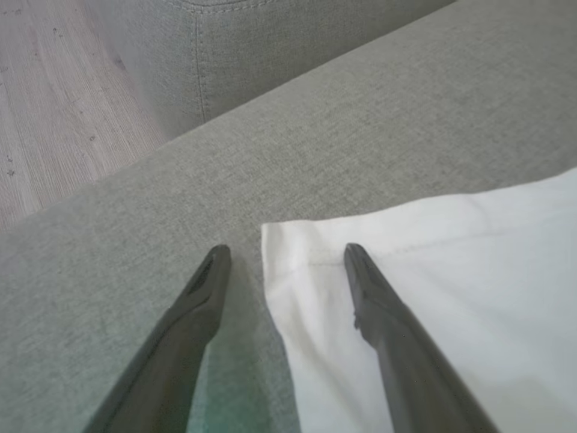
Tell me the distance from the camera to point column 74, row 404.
9.0 cm, roughly.

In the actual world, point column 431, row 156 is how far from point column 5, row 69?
About 90.5 cm apart.

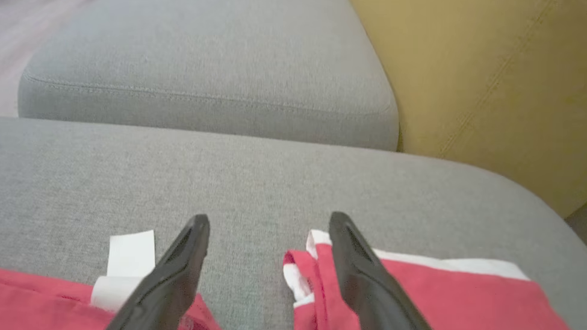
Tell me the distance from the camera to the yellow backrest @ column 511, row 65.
34.7 cm, roughly.

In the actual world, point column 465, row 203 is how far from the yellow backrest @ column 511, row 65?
About 17.9 cm apart.

